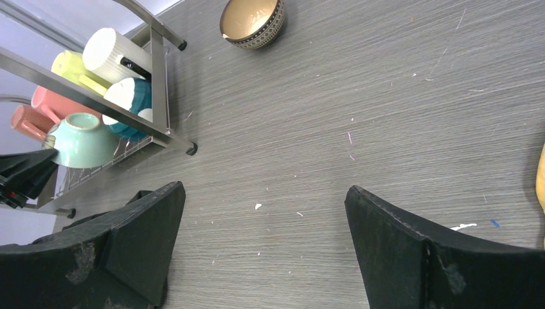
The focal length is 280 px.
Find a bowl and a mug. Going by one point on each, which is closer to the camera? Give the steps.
Bowl: at (252, 17), depth ~ 42.0 cm
Mug: at (116, 59), depth ~ 47.1 cm
Depths: 42.0 < 47.1
Answer: bowl
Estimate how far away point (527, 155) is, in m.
0.253
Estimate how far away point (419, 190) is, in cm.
29.0
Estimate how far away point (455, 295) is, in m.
0.063
